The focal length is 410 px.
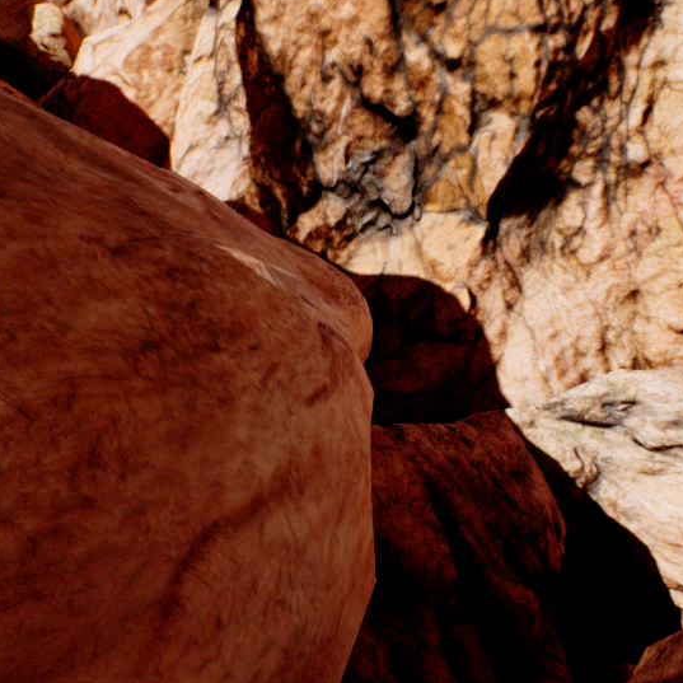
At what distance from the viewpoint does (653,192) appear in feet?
47.0

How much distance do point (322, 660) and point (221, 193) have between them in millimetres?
15819

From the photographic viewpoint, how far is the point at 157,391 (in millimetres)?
2025

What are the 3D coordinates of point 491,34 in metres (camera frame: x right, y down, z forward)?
(4.62, -9.40, 12.98)

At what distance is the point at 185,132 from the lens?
54.8 feet

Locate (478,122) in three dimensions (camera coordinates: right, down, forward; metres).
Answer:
(4.68, -7.42, 14.23)

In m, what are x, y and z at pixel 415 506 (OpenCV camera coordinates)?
(1.69, 3.80, 9.14)

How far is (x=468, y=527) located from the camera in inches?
364

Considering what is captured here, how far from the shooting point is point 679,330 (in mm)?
14412

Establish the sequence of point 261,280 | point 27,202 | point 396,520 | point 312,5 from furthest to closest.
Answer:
point 312,5 > point 396,520 > point 261,280 > point 27,202

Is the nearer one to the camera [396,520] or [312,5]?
[396,520]

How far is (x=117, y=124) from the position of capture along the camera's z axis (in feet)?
59.0

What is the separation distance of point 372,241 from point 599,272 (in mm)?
8934

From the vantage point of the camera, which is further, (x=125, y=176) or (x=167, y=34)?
(x=167, y=34)

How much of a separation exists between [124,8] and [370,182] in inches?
665

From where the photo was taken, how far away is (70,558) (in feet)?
4.76

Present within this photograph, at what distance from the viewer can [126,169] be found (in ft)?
14.4

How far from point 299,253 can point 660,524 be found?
12.7m

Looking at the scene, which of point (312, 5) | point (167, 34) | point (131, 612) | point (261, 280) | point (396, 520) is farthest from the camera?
point (167, 34)

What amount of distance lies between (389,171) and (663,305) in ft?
37.2

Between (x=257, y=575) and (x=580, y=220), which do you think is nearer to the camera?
(x=257, y=575)

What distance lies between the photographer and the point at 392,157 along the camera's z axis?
16.7 m

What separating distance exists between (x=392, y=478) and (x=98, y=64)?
70.7 ft
